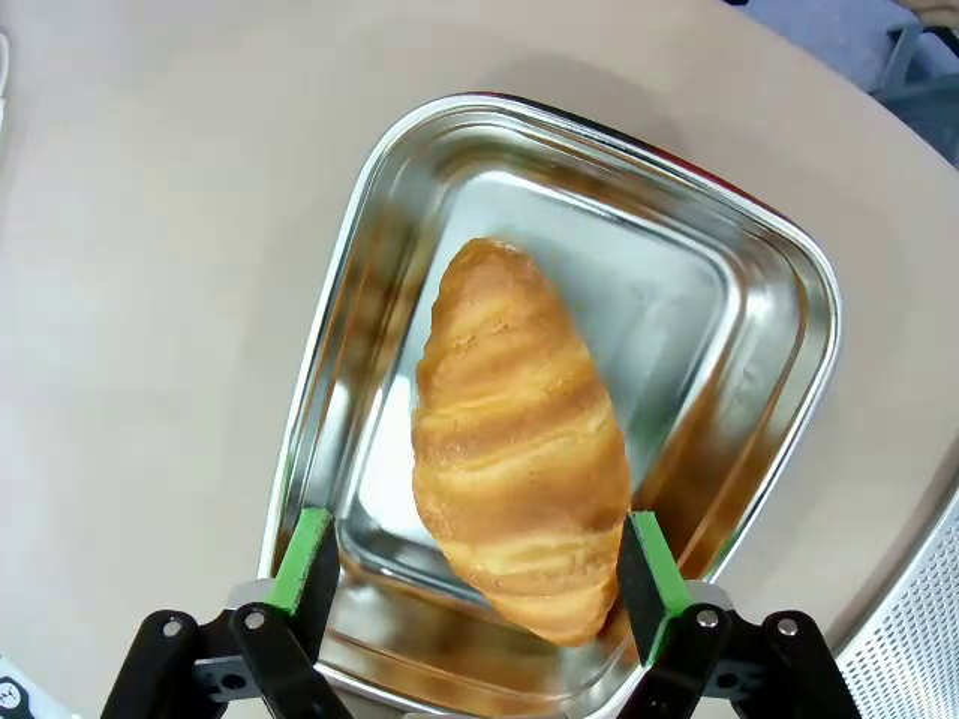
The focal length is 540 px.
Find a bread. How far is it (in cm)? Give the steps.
Position in the image: (517, 457)
Edge pixels: (413, 445), (622, 440)
Size in pixels = √((622 − 413)² + (445 − 440)²) = 209 px
True size ≈ 6.2 cm
Distance from the camera = focal length × true size ÷ size in pixels = 540 × 6.2 ÷ 209 = 16.0 cm
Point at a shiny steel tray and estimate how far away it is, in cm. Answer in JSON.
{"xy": [749, 300], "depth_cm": 16.2}
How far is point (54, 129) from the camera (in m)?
0.17
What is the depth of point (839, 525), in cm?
19.2
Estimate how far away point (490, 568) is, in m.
0.16
